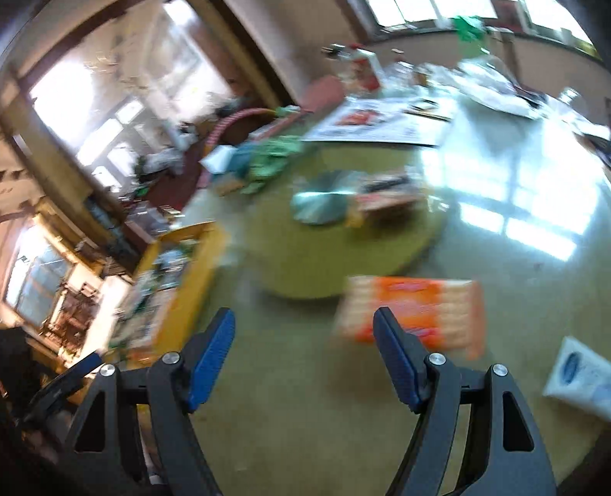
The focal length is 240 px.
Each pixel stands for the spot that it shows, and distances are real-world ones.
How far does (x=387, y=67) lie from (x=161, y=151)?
136.0 cm

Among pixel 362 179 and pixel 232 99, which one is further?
pixel 232 99

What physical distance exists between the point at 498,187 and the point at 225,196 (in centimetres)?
54.6

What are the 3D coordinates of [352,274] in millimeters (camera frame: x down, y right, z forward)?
(29, 52, 258)

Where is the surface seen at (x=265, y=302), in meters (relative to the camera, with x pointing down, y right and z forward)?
(0.072, -0.053, 0.307)

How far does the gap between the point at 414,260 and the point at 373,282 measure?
0.072m

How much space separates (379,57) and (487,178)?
56.85 inches

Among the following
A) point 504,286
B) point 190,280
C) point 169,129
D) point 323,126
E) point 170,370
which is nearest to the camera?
point 170,370

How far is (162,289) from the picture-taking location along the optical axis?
0.326 meters

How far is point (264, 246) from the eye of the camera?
0.362 m

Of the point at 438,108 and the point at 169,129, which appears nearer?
the point at 438,108

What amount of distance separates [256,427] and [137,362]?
205 mm

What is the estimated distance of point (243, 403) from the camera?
23.1 cm

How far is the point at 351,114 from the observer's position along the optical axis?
511mm

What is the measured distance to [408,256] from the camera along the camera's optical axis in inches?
9.36

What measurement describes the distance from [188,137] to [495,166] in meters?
1.568

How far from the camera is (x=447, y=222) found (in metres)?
0.239

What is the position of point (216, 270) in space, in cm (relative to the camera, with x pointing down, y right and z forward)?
(4.0, -15.6, 39.5)

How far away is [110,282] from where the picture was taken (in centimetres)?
320.1

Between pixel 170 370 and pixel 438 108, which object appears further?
pixel 438 108

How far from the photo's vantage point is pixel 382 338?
99 mm

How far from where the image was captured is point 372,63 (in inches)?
21.71

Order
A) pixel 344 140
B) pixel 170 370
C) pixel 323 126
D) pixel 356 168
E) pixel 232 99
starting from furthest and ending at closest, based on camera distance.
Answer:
pixel 232 99, pixel 323 126, pixel 344 140, pixel 356 168, pixel 170 370
